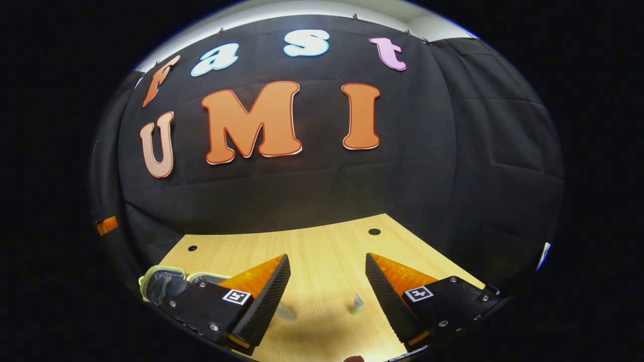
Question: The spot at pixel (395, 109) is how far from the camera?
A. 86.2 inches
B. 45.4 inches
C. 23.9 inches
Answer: C

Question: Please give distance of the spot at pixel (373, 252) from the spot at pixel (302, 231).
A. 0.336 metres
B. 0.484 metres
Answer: A

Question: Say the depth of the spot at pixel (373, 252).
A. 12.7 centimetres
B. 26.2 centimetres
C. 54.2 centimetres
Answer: C

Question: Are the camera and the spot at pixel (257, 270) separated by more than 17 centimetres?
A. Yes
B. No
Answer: B

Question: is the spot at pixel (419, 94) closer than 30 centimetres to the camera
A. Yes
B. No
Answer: B

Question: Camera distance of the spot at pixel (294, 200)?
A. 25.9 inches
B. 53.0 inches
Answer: A

